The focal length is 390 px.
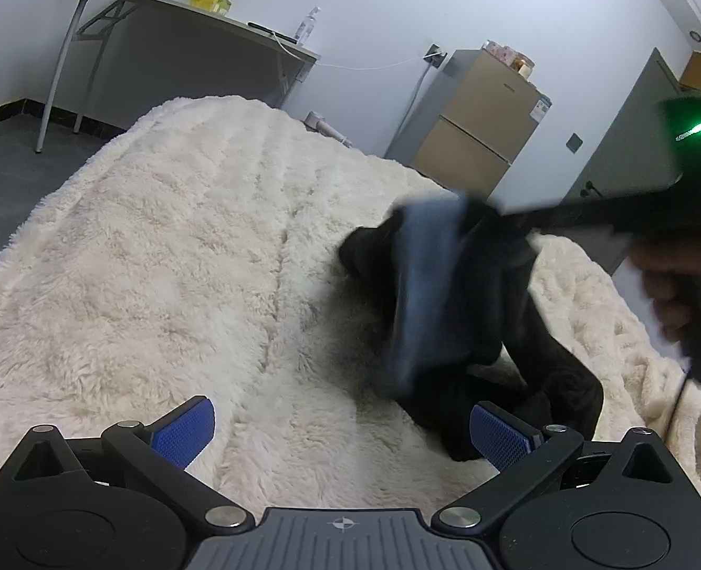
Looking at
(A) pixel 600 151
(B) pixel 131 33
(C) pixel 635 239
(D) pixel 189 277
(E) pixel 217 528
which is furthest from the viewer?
(A) pixel 600 151

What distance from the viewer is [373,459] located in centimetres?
24.9

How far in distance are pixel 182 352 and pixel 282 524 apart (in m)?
0.203

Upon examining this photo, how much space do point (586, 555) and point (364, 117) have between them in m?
1.820

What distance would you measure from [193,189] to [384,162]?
73.6 cm

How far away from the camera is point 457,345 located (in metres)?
0.282

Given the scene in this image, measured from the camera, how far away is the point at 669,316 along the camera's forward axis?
18.7 cm

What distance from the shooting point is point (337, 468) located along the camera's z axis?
0.742 feet

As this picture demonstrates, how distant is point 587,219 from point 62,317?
316mm

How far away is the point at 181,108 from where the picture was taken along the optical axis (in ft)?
2.015

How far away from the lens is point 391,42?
1497 mm

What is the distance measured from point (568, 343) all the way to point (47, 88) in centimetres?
224.4

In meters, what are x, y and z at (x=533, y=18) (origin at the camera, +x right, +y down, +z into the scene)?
(0.897, -1.324, 1.454)

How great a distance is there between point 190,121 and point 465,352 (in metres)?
0.538

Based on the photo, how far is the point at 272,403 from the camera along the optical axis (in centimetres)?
24.2

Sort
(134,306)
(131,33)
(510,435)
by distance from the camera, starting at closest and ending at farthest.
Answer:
1. (510,435)
2. (134,306)
3. (131,33)

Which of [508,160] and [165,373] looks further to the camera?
[508,160]

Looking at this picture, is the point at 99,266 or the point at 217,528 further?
the point at 99,266

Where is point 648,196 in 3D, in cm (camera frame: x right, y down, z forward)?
(16.8, -5.3, 17.2)

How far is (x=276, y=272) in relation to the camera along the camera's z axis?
37.6cm

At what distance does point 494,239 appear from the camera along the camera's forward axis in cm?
26.0

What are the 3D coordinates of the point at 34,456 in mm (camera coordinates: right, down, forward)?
(-75, 39, 64)
